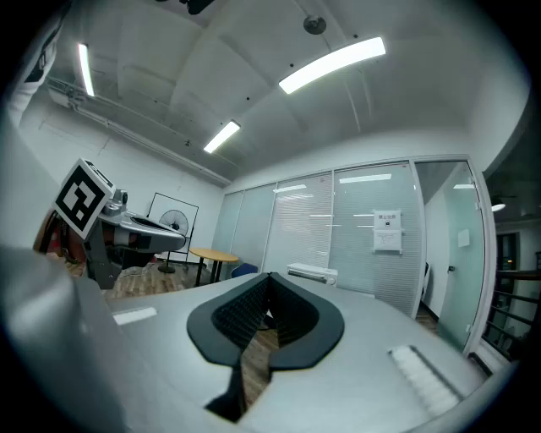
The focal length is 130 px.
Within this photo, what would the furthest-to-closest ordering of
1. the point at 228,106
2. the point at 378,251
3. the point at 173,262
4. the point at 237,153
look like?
the point at 237,153 > the point at 173,262 > the point at 228,106 > the point at 378,251

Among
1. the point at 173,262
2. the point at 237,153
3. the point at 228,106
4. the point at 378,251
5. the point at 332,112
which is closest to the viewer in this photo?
the point at 378,251

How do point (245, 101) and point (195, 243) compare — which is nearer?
point (245, 101)

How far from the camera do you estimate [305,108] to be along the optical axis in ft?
6.29

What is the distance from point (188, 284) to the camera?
76.95 inches

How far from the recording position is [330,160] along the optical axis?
1815 mm

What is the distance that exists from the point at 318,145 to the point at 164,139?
12.635 ft

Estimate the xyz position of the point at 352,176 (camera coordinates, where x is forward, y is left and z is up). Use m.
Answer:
(1.530, -1.104, 0.482)

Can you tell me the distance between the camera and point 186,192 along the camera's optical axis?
3.13m

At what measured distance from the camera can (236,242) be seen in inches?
107.56

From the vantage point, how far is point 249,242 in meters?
2.45

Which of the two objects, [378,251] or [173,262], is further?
[173,262]

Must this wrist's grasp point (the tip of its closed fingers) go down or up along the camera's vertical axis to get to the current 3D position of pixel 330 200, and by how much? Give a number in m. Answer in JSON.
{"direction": "up", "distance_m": 0.214}

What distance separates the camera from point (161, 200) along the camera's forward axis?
8.380 ft

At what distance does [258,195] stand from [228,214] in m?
1.11

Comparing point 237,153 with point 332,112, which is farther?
point 237,153

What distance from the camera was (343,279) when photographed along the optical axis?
1.25m

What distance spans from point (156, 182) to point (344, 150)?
4184 millimetres

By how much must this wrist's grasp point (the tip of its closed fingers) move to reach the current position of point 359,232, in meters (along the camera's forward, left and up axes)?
(1.192, -1.041, -0.187)

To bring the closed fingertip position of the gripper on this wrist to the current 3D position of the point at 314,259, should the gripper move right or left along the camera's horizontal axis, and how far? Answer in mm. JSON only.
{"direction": "right", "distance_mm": 581}

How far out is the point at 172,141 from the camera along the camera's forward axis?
272.6 cm

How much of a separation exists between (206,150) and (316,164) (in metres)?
2.29

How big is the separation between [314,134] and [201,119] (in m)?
2.69

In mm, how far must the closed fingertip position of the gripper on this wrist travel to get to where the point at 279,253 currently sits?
1946

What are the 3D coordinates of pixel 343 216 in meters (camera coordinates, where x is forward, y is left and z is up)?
(1.479, -0.918, -0.067)

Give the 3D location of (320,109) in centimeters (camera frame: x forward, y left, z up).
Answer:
(185.0, -90.1, 185.2)

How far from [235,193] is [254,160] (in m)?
1.05
